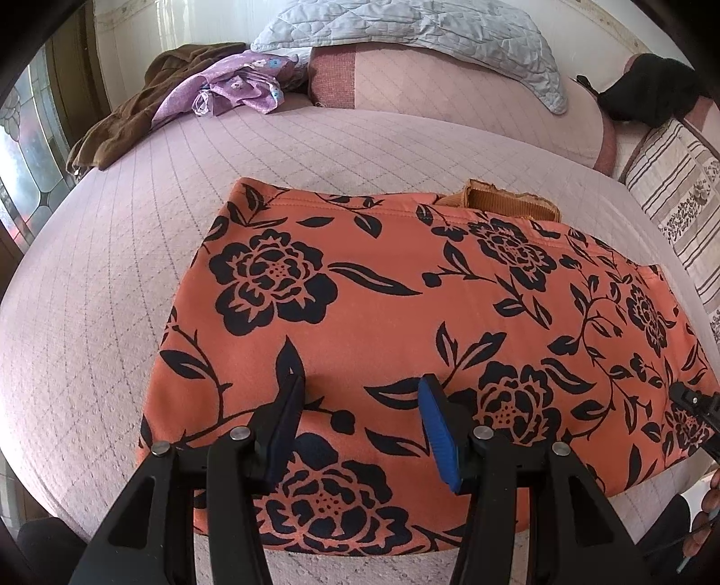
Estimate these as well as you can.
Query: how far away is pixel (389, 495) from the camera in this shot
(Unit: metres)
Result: 0.098
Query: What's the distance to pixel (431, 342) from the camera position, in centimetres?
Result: 13.6
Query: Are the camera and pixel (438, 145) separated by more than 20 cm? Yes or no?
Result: Yes.
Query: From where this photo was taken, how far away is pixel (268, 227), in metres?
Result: 0.176
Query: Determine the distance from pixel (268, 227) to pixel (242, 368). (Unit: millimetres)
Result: 100
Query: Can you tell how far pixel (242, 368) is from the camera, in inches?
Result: 4.8
